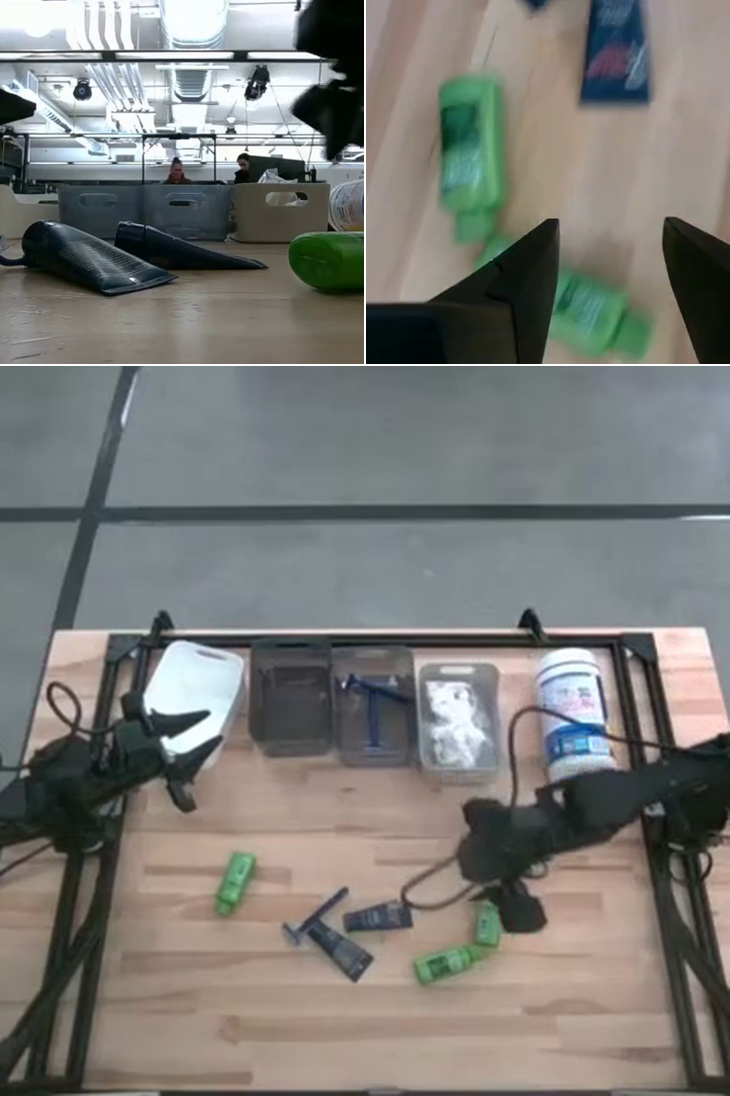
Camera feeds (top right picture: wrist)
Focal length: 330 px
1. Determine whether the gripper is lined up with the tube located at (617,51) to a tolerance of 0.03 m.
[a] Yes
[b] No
[b]
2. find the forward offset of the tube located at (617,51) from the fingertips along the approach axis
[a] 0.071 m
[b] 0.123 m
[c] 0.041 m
[b]
